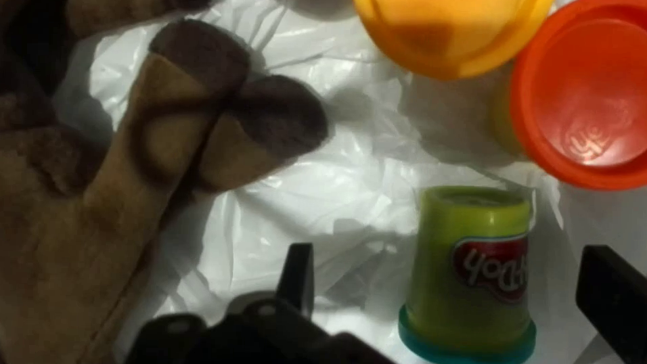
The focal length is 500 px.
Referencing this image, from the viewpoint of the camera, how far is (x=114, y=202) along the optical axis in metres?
0.158

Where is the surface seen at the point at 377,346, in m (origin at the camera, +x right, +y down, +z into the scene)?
(0.024, 0.071, 0.211)

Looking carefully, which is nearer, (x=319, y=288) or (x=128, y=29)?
(x=128, y=29)

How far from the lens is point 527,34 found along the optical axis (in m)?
0.123

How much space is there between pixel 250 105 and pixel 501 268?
9.9 centimetres

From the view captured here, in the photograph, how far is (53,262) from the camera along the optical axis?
0.154m

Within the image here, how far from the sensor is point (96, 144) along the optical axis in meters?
0.179

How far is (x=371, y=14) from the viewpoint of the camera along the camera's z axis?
12.4cm

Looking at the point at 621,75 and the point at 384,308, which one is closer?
the point at 621,75

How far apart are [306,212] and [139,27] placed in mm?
88

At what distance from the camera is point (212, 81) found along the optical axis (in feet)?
0.532

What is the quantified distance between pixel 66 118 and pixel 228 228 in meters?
0.070

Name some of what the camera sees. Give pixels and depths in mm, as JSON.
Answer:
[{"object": "red-lidded tub", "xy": [603, 93], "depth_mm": 129}, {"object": "orange-lidded tub", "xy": [454, 4], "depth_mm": 125}, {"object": "green tub", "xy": [473, 273], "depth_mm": 159}]

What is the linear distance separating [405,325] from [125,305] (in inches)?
3.83

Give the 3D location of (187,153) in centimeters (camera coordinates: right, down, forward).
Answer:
(-4.4, -0.9, 16.4)

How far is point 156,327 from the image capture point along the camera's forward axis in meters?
0.108

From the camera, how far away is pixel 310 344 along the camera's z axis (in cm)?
9.6

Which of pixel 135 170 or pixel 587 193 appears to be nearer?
pixel 135 170
